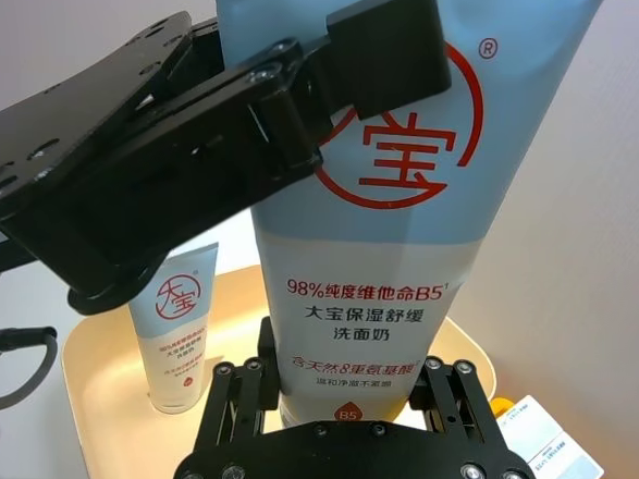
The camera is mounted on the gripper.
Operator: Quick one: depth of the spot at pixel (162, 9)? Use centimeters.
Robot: 59.2 cm
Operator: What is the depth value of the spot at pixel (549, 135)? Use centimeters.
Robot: 32.7 cm
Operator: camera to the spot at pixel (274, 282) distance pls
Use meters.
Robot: 0.115 m
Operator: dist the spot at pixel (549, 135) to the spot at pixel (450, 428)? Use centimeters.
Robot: 27.6 cm
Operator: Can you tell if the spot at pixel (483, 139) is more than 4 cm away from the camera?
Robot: yes
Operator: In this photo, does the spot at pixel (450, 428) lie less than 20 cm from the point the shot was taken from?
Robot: yes
